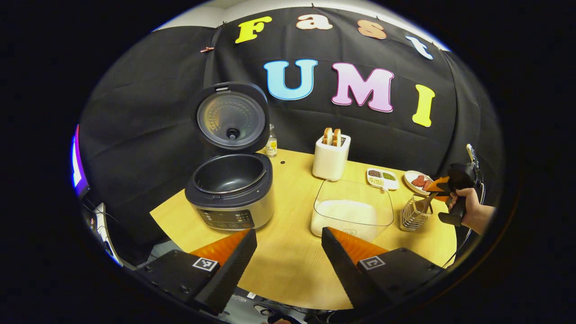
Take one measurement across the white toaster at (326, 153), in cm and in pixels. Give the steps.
Physical size ≈ 13.0 cm
Edge pixels: (314, 151), (347, 157)
Apparent size = sqrt((347 - 314)^2 + (157 - 151)^2) = 34 px
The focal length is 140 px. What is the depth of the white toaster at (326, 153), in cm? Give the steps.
Depth = focal length * physical size / apparent size = 140 * 13.0 / 34 = 53.5 cm
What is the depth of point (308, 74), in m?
0.66
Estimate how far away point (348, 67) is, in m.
0.56
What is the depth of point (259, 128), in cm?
40.5
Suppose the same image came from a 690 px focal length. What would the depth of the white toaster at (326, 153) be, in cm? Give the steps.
Depth = focal length * physical size / apparent size = 690 * 13.0 / 34 = 263.8 cm
